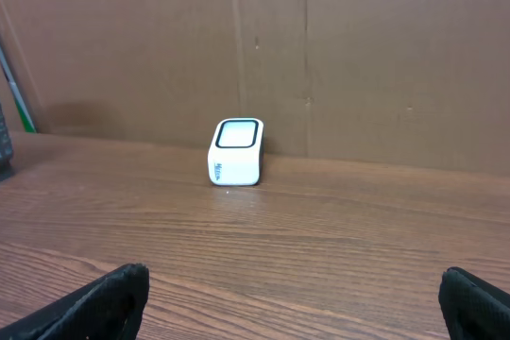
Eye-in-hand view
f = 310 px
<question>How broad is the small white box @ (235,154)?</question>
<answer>About 9.4 centimetres across.</answer>
